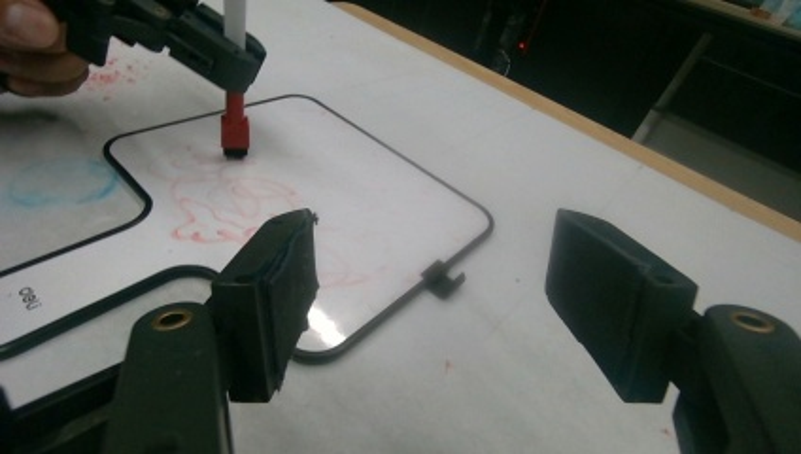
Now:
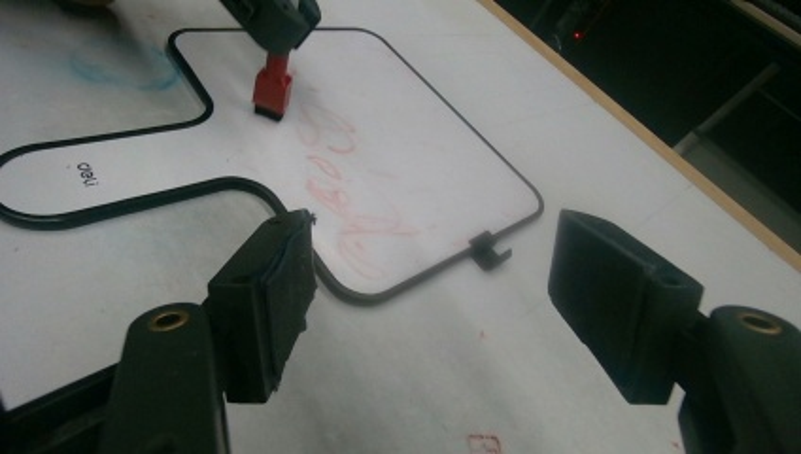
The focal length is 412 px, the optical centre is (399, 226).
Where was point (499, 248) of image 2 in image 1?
[453, 274]
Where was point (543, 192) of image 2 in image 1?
[491, 208]
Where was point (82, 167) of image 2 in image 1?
[23, 292]
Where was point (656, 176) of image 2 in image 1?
[605, 166]
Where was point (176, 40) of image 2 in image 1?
[111, 148]
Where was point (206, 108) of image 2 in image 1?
[146, 205]
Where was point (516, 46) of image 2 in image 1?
[448, 74]
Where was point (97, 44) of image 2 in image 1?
[33, 169]
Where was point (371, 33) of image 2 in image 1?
[301, 96]
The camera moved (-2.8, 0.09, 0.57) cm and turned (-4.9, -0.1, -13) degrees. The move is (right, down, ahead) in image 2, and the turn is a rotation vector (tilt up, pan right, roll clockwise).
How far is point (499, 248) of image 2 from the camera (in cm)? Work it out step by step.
Same point in image 1: (453, 274)
Lens distortion: small
Corrected for the turn = (453, 274) rotated by (4.9, 0.1, 13) degrees = (445, 250)
Parallax in x = 445 − 499 = -54 px
Pixels from centre = 445 − 399 = 46 px
Depth = (focal length × move right − pixels from centre × move ahead) / parallax = (412 × (-2.8) − 46 × 0.57) / (-54) = (-1153.6 − 26.22) / (-54) = -1179.82 / (-54) = 21.8 cm
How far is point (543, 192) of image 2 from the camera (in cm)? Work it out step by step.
Same point in image 1: (491, 208)
Lens distortion: small
Corrected for the turn = (491, 208) rotated by (4.9, 0.1, 13) degrees = (498, 194)
Parallax in x = 498 − 543 = -45 px
Pixels from centre = 498 − 399 = 99 px
Depth = (focal length × move right − pixels from centre × move ahead) / parallax = (412 × (-2.8) − 99 × 0.57) / (-45) = (-1153.6 − 56.43) / (-45) = -1210.03 / (-45) = 26.9 cm
